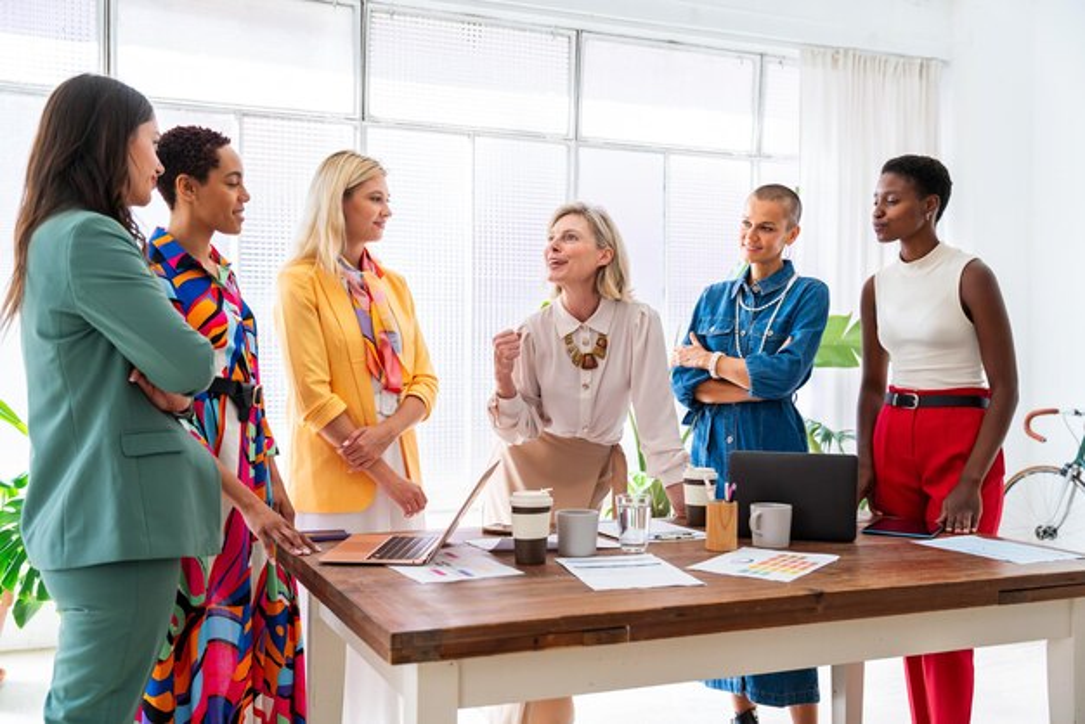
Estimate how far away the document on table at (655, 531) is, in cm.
231.9
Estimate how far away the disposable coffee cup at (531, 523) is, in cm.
196.7
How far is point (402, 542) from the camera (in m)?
2.048
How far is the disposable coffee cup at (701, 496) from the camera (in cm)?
241.2
